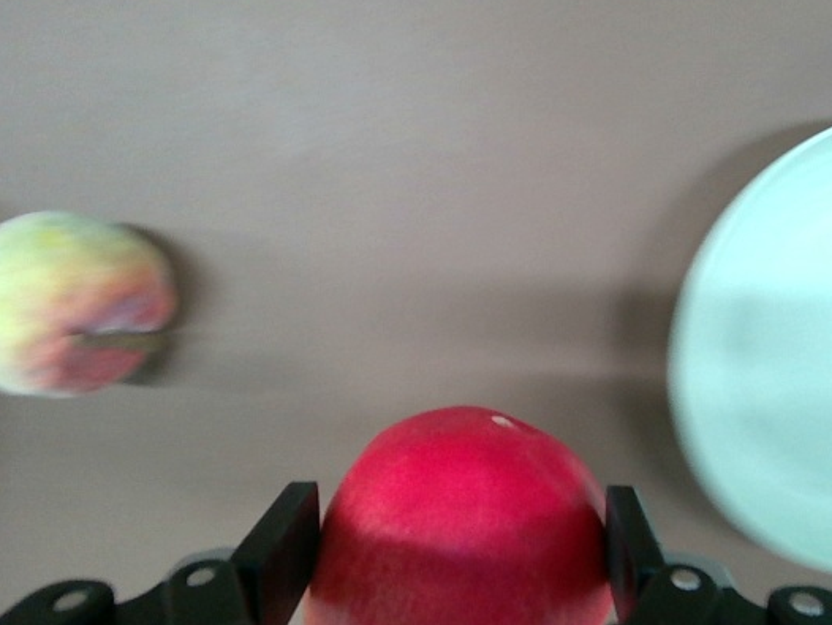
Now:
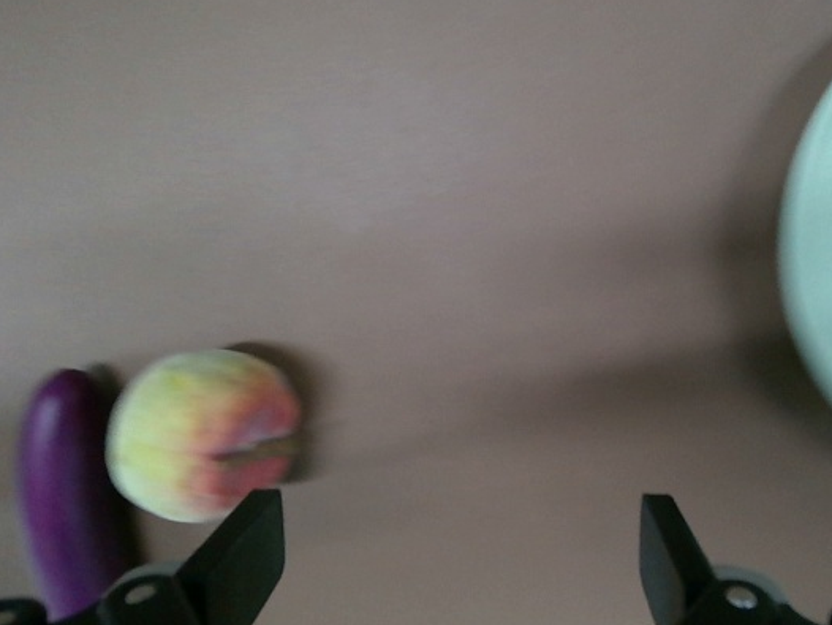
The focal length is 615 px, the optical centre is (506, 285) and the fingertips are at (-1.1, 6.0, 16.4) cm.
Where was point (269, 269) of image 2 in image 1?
[188, 158]
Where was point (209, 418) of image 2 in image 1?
[72, 288]
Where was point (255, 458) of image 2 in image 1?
[109, 344]
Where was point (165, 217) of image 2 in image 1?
[88, 66]
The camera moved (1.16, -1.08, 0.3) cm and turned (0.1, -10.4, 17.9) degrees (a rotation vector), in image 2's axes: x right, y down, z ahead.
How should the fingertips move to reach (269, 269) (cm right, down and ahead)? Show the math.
Same point in image 1: (188, 158)
Lens distortion: small, but the parallax is too slight for a reliable depth
Depth by eye: about 31.6 cm
Right of the camera = (x - centre x) * depth / focal length = (269 - 506) * 31.6 / 615 = -12.2 cm
Down from the camera = (y - centre y) * depth / focal length = (269 - 285) * 31.6 / 615 = -0.8 cm
Offset = (right, down, depth) - fingertips = (-12.2, -0.8, 31.6) - (-1.1, 6.0, 16.4) = (-11.1, -6.8, 15.2) cm
Is that point where the fingertips would close? no
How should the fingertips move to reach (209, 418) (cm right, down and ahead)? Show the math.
Same point in image 1: (72, 288)
Lens distortion: small
Corrected for the turn = (72, 288) rotated by (-0.1, 10.4, -17.9) degrees = (239, 393)
Disparity in x = 239 - 209 = 30 px
Pixels from centre = 239 - 506 = -267 px
Depth = (focal length * move right - pixels from centre * move ahead) / disparity = (615 * 1.16 - (-267) * 0.3) / 30 = (713.4 - (-80.1)) / 30 = 793.5 / 30 = 26.4 cm
Right of the camera: about -12.9 cm
Down from the camera: about 5.8 cm
Offset = (right, down, depth) - fingertips = (-12.9, 5.8, 26.4) - (-1.1, 6.0, 16.4) = (-11.8, -0.2, 10.0) cm
Is that point where the fingertips would close? no
